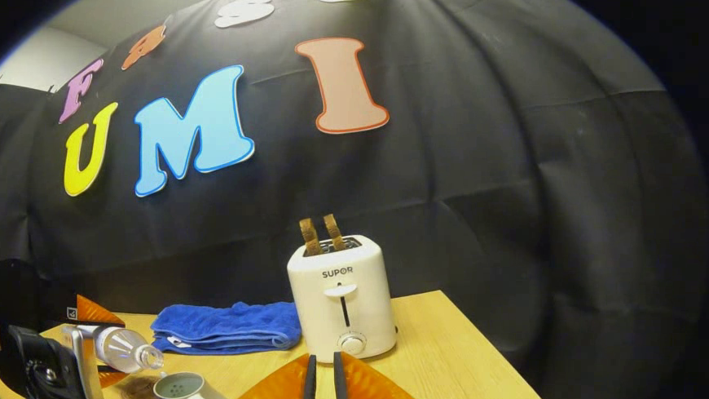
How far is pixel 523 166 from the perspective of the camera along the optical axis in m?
0.476

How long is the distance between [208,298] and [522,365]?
0.814 metres

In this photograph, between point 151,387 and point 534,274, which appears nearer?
point 151,387

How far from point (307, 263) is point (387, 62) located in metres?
0.557

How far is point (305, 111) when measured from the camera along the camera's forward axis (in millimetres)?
528

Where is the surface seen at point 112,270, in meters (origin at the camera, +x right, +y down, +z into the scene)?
(-0.682, 0.192, 0.465)

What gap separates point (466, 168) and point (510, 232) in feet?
0.579

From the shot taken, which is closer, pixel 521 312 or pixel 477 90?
pixel 521 312

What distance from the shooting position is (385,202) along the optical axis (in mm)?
527

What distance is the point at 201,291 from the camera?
1.618ft

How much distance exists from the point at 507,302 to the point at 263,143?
65.4 centimetres

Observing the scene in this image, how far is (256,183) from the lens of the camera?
1.672ft

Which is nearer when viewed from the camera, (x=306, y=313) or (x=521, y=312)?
(x=306, y=313)

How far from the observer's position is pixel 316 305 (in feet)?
0.902

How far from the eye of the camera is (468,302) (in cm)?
48.0

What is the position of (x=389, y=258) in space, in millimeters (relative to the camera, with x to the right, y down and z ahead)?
(75, 135, 517)

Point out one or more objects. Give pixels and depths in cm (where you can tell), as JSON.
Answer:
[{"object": "bottle", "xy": [129, 352]}, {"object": "white toaster", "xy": [343, 308], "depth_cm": 27.4}, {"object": "wooden table", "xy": [451, 374], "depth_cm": 21.1}, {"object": "folded blue towel", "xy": [226, 326], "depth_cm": 36.3}]

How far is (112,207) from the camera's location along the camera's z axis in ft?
1.573
